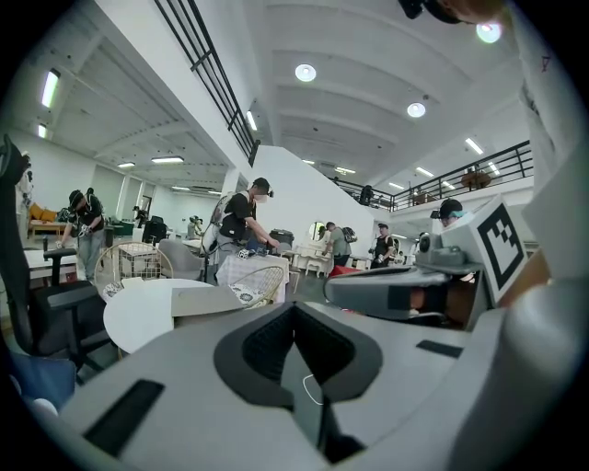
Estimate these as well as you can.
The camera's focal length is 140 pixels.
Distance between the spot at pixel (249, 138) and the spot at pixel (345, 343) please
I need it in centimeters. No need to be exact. I get 487cm.
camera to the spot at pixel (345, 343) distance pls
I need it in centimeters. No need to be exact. It's about 6cm away.
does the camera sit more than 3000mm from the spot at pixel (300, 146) yes
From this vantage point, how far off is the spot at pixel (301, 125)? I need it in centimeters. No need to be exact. 526cm from the camera.
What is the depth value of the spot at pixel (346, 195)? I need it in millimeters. It's about 3891mm away.
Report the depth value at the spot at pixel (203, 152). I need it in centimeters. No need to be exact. 278cm, roughly.
